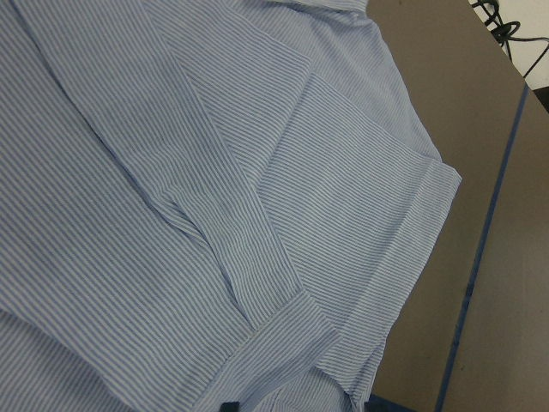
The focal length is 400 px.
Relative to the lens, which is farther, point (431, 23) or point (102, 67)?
point (431, 23)

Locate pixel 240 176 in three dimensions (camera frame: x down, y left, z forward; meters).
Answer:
(-0.020, 0.022, 0.255)

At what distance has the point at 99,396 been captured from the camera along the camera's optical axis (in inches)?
8.24

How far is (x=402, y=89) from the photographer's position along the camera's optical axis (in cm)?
34.9

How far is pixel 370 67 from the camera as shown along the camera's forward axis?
0.33 metres

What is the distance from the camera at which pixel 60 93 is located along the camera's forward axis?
0.660 ft

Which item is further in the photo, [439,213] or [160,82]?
[439,213]

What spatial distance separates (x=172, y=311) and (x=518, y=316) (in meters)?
0.41

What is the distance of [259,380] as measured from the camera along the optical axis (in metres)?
0.26

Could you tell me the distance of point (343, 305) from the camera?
29.7 cm

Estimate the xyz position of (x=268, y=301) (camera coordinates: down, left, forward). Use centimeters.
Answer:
(6.2, 0.5, 26.3)

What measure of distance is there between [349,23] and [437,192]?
168mm

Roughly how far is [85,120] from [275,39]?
0.14 metres

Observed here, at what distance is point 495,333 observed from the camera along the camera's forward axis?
42.2 cm

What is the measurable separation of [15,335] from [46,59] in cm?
13.5

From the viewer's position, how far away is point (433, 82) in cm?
37.6

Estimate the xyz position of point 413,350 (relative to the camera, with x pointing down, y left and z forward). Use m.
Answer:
(0.125, -0.122, 0.350)

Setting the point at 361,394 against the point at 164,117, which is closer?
the point at 164,117

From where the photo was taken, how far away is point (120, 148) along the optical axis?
0.22 m

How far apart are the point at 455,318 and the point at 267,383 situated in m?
0.22

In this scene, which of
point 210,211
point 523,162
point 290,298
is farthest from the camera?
point 523,162

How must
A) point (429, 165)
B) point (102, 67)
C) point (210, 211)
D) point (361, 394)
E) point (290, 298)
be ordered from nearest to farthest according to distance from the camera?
1. point (102, 67)
2. point (210, 211)
3. point (290, 298)
4. point (361, 394)
5. point (429, 165)

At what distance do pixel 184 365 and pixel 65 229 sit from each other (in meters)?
0.10
